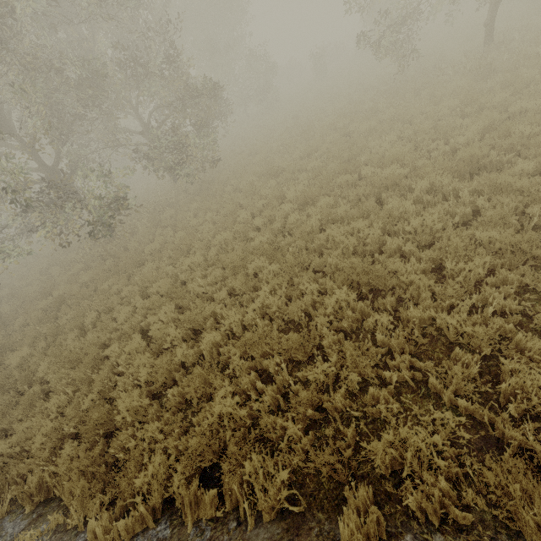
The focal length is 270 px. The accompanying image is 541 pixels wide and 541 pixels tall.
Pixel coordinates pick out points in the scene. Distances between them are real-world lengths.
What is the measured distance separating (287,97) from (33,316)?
28.8 meters

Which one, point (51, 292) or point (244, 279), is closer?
point (244, 279)

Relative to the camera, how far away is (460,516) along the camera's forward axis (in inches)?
103

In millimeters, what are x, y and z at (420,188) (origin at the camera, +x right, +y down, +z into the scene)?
(3757, -2043, 6773)

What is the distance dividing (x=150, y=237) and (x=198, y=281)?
20.4ft

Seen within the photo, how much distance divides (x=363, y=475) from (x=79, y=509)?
397 centimetres

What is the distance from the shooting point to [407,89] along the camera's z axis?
13.3m

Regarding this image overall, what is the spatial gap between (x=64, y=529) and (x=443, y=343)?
6318 mm

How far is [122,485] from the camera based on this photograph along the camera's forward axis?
399 cm

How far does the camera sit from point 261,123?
2408cm

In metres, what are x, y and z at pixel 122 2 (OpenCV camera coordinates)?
(-5.70, -10.35, 10.46)

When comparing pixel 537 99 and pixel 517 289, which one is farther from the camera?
pixel 537 99

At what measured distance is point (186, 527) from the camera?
3463mm

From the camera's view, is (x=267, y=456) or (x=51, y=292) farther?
(x=51, y=292)

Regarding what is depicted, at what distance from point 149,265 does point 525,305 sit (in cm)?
1028

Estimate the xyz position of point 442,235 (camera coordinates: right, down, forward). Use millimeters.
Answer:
(3470, -708, 5457)

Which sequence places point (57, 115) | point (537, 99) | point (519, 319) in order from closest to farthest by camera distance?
point (519, 319) → point (537, 99) → point (57, 115)

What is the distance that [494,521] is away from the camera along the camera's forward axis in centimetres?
261

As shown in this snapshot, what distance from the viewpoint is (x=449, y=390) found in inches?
133

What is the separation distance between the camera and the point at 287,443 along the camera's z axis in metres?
3.76

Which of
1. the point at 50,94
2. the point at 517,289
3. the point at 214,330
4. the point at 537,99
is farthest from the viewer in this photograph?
the point at 50,94

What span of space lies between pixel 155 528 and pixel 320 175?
10.2 meters

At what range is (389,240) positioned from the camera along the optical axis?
5.86 m
